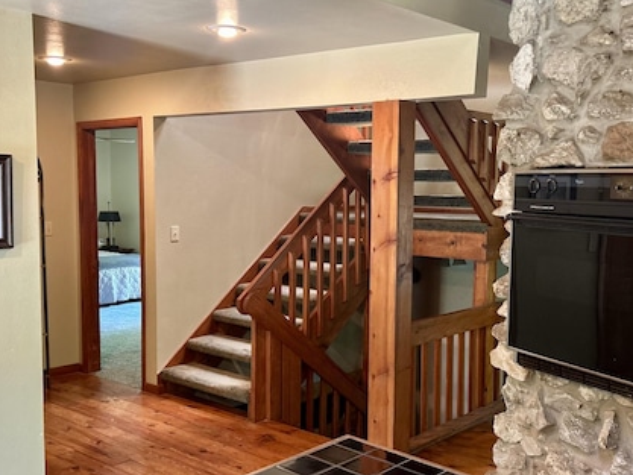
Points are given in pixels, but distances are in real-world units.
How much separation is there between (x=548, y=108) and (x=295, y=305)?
306 centimetres

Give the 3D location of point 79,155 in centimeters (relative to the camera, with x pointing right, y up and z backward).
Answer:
(-180, 62, -562)

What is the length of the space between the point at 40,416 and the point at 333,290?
2.22 metres

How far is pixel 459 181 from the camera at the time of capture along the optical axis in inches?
177

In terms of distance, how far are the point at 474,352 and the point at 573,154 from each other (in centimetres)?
279

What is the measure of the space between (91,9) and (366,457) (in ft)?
7.59

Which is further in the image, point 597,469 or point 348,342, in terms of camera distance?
point 348,342

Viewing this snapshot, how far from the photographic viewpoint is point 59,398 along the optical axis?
5.10 metres

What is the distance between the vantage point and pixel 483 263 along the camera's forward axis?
193 inches

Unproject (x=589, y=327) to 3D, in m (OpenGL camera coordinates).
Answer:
(0.84, -0.28, -2.16)

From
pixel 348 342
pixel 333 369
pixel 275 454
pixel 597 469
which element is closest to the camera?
pixel 597 469

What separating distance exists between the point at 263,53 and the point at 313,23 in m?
0.89

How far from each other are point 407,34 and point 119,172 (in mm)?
8426

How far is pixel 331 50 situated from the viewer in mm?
3958

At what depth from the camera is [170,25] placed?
11.3 ft

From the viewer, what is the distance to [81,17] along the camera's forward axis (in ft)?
10.9

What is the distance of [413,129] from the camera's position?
384cm

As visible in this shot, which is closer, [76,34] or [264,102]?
[76,34]

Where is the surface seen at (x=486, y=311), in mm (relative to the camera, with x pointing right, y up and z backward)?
(1160, -507, -4818)

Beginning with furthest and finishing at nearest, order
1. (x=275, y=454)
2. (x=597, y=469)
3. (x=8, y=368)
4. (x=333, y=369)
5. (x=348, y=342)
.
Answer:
1. (x=348, y=342)
2. (x=333, y=369)
3. (x=275, y=454)
4. (x=8, y=368)
5. (x=597, y=469)

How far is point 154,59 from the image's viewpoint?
4457 millimetres

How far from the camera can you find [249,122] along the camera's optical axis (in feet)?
18.5

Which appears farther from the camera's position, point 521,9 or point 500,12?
point 500,12
